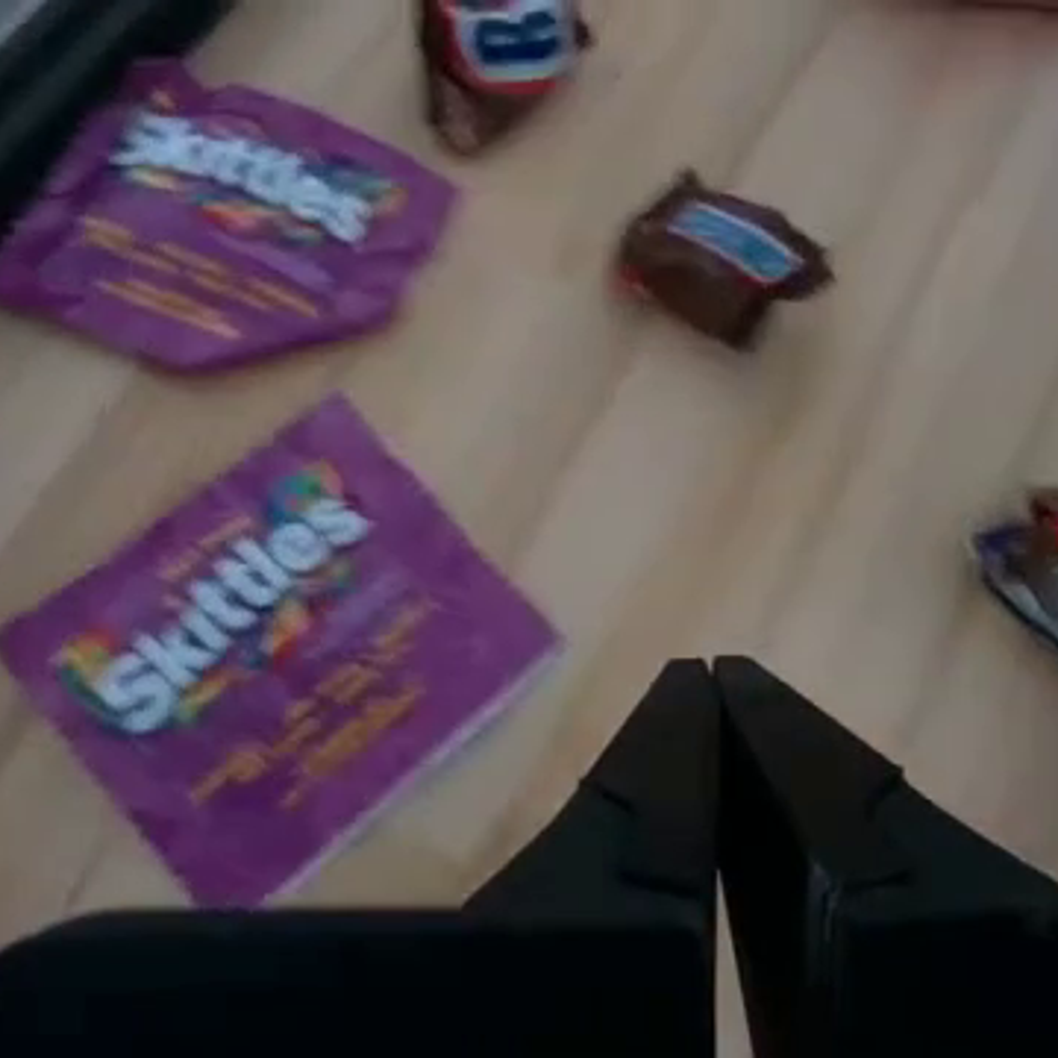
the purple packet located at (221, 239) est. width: 79 millimetres
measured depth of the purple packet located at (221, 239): 204 millimetres
